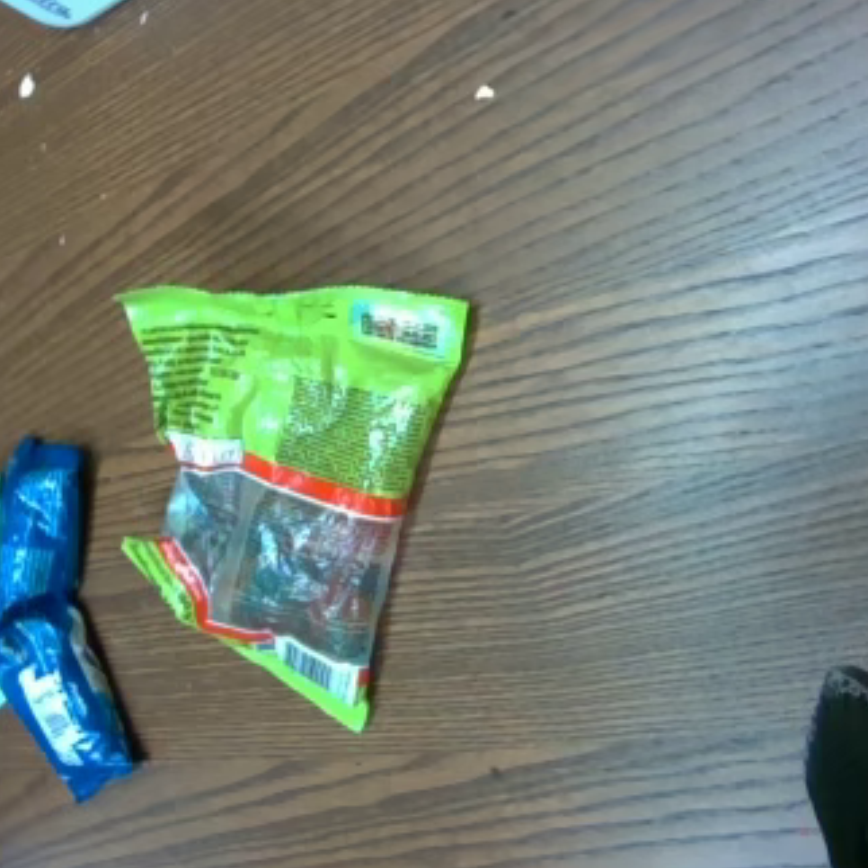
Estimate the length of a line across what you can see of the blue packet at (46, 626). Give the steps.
True size ≈ 18.5 cm
Edge pixels: (17, 447), (73, 793)
Size in pixels = √((73 − 17)² + (793 − 447)²) = 351 px
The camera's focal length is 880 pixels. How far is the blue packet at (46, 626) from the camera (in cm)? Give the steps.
Depth = focal length × true size ÷ size in pixels = 880 × 18.5 ÷ 351 = 46.4 cm
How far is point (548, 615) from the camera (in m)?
0.336
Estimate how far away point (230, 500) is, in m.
0.371
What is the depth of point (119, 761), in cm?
44.0
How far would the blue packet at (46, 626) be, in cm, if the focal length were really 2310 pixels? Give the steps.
Depth = focal length × true size ÷ size in pixels = 2310 × 18.5 ÷ 351 = 121.8 cm
